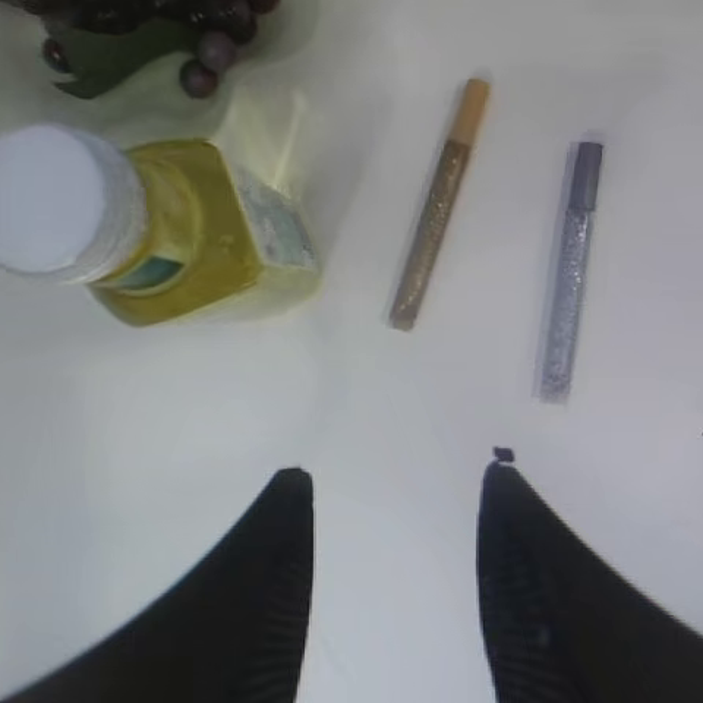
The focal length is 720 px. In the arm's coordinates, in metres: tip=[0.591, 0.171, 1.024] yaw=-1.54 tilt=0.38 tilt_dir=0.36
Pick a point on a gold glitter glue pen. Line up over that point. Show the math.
Gold glitter glue pen: at (457, 150)
Going straight down, the gripper lands at: (449, 383)
Error right in the picture: about 0.003 m
Error up in the picture: about 0.118 m
Picture right, in the arm's axes = (cos(yaw), sin(yaw)) = (cos(-1.54), sin(-1.54)) = (0.031, -1.000)
Picture up, in the arm's axes = (-sin(yaw), cos(yaw)) = (1.000, 0.031)
Move = error right * picture right + error up * picture up = 0.003 * (0.031, -1.000) + 0.118 * (1.000, 0.031) = (0.118, 0.001) m
Target = tip + move = (0.591, 0.171) + (0.118, 0.001) = (0.709, 0.172) m
Distance to move = sqrt(0.118^2 + 0.001^2) = 0.118 m
Lined up before moving (within 0.02 m)? 0.118 >= 0.02, so no
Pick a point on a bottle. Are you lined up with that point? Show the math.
Bottle: at (170, 233)
Going straight down, the gripper lands at: (449, 383)
Error right in the picture: about -0.077 m
Error up in the picture: about 0.057 m
Picture right, in the arm's axes = (cos(yaw), sin(yaw)) = (cos(-1.54), sin(-1.54)) = (0.031, -1.000)
Picture up, in the arm's axes = (-sin(yaw), cos(yaw)) = (1.000, 0.031)
Move = error right * picture right + error up * picture up = -0.077 * (0.031, -1.000) + 0.057 * (1.000, 0.031) = (0.055, 0.079) m
Target = tip + move = (0.591, 0.171) + (0.055, 0.079) = (0.646, 0.250) m
Distance to move = sqrt(0.055^2 + 0.079^2) = 0.096 m
Lined up (within 0.02 m)? 0.096 >= 0.02, so no
